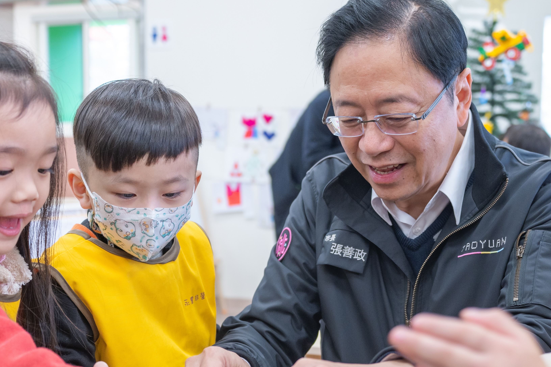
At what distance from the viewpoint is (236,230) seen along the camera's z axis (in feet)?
17.0

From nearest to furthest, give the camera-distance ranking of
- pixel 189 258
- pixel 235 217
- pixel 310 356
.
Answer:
pixel 189 258, pixel 310 356, pixel 235 217

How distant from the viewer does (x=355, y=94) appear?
132 cm

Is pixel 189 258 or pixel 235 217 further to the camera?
pixel 235 217

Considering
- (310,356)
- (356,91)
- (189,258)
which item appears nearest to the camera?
(356,91)

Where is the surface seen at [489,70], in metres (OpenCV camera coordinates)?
(1.26, -0.67, 4.34)

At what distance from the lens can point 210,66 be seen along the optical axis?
5.21m

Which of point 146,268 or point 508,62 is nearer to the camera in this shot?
point 146,268

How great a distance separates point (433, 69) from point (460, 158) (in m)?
0.19

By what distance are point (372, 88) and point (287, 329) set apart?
0.51 metres

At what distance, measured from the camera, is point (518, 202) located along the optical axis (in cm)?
132

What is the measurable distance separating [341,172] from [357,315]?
0.29 m

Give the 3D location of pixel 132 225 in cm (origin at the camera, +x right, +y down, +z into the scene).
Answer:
(-27, 8, 143)

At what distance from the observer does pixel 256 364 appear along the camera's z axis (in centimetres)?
135

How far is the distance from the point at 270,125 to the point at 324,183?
354 cm

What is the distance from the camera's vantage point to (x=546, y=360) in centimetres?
86

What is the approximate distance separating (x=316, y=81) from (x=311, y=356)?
2.55 m

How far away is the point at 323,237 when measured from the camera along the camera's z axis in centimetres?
149

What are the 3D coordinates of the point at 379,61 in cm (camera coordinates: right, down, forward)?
(18, -21, 131)

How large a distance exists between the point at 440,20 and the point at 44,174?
733 millimetres

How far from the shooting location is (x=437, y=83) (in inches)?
52.7

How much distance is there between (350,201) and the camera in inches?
57.6

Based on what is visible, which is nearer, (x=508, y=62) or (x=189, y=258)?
(x=189, y=258)
